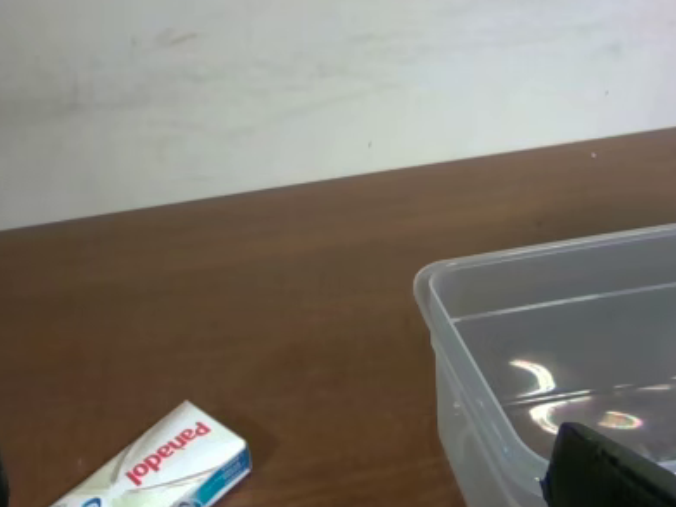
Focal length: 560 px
### how far to strafe and how far to raise or lower to aim at the box near <139, 500>
66 mm to the left, then 141 mm down

### Distance of the box near <139, 500> from the lens?
~257 mm

